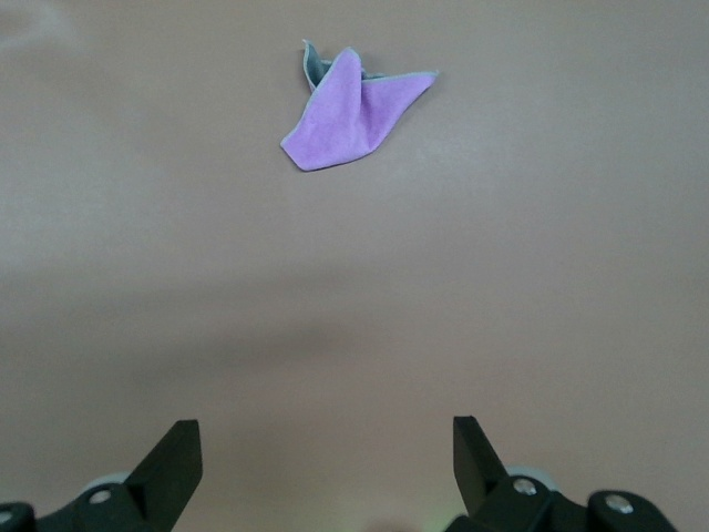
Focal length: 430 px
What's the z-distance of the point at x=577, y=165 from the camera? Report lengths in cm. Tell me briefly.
The depth of the point at x=577, y=165 is 62.1cm.
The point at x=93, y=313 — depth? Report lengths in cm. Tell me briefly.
The point at x=93, y=313 is at a depth of 67.6cm.
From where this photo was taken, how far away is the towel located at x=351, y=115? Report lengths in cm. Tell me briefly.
Along the camera's viewing axis, the towel located at x=351, y=115 is 60.5cm out.
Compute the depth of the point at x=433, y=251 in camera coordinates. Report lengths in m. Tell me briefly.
From where the picture was taken, the point at x=433, y=251 is about 0.645m away.
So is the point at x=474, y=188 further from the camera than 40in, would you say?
No.
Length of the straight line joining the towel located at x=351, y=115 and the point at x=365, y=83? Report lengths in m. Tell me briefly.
The distance separating the towel located at x=351, y=115 and the point at x=365, y=83 is roughly 0.049m.
